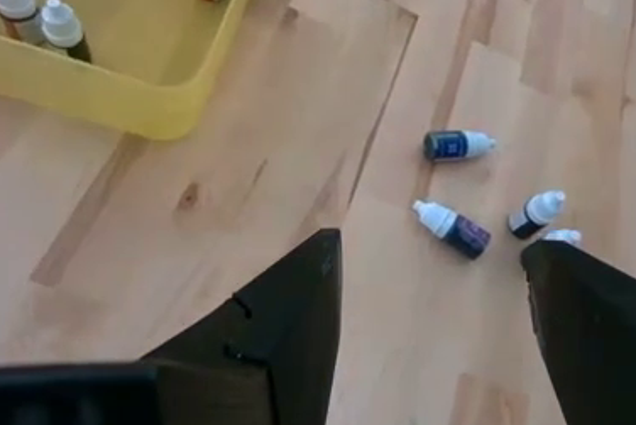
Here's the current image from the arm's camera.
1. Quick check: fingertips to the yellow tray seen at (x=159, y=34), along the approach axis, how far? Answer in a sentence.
The fingertips would come level with the yellow tray seen at (x=159, y=34) after a forward move of 9.7 in.
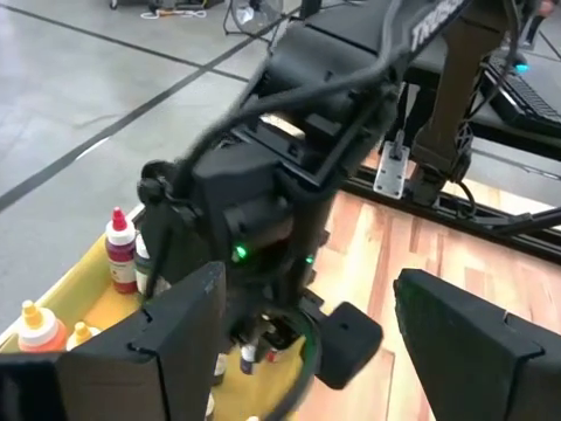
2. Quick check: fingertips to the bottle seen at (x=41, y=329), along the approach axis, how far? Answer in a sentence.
The fingertips would come level with the bottle seen at (x=41, y=329) after a forward move of 6.2 in.
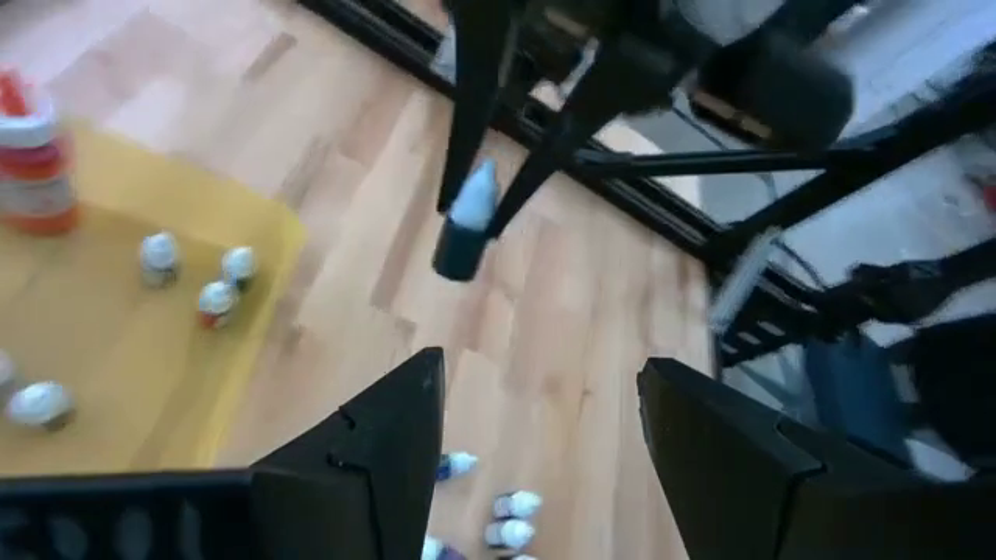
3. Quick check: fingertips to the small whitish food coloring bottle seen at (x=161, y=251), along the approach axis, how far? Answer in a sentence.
The fingertips would come level with the small whitish food coloring bottle seen at (x=161, y=251) after a forward move of 7.6 in.
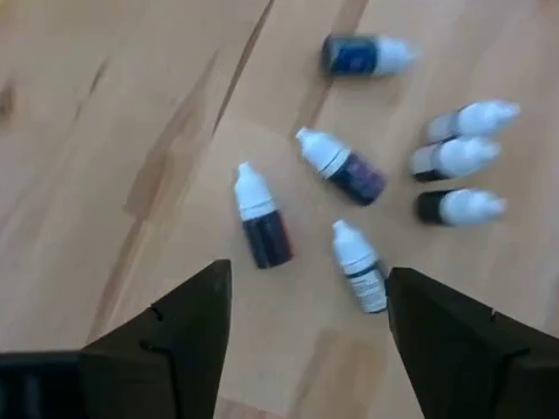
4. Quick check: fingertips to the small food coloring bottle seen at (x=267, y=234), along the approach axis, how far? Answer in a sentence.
The fingertips would come level with the small food coloring bottle seen at (x=267, y=234) after a forward move of 2.3 in.
